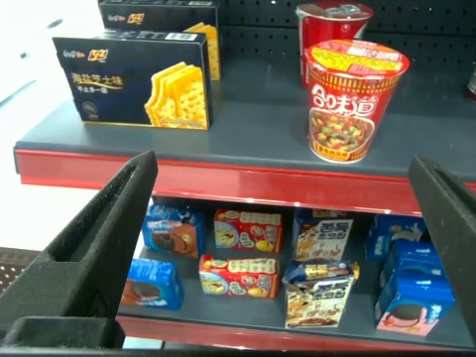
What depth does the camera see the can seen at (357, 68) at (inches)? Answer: about 11.0 in
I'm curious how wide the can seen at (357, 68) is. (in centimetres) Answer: about 7.5 cm
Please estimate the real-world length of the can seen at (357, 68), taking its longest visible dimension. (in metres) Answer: about 0.119 m
